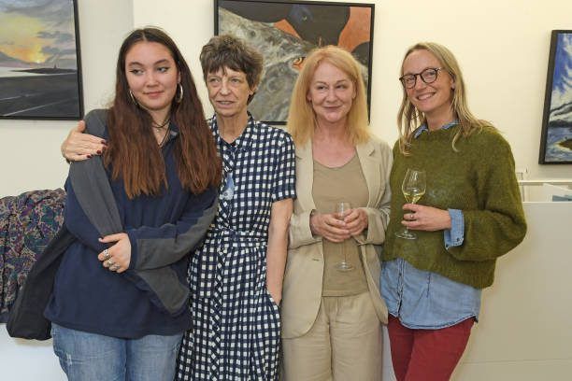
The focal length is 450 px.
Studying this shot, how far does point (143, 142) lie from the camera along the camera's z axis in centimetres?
138

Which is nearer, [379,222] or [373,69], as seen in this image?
[379,222]

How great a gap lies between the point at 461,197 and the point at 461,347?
0.54 metres

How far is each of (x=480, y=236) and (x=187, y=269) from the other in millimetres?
1008

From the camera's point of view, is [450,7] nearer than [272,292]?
No

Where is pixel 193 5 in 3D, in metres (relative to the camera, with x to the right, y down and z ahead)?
(-0.62, -1.26, 3.06)

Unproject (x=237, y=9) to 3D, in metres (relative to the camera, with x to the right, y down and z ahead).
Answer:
(-0.33, -1.23, 3.08)

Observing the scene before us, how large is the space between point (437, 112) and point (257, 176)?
68cm

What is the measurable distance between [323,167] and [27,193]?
135 centimetres

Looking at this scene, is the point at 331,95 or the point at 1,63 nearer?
the point at 331,95

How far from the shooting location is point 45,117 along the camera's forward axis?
3.21 m

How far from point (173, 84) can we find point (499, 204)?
43.8 inches

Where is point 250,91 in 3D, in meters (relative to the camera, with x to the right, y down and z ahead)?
(-0.13, -0.36, 1.63)

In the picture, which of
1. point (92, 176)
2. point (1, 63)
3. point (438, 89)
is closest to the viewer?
point (92, 176)

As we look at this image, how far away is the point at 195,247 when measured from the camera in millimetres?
1516

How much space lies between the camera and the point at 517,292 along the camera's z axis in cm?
204

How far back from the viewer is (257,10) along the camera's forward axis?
122 inches

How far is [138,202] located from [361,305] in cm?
87

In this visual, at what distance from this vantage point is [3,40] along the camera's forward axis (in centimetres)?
313

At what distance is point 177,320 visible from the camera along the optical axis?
1.45 metres

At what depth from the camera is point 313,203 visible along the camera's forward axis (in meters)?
1.67

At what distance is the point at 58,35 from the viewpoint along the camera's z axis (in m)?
3.16

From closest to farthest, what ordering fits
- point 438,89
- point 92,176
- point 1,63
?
1. point 92,176
2. point 438,89
3. point 1,63
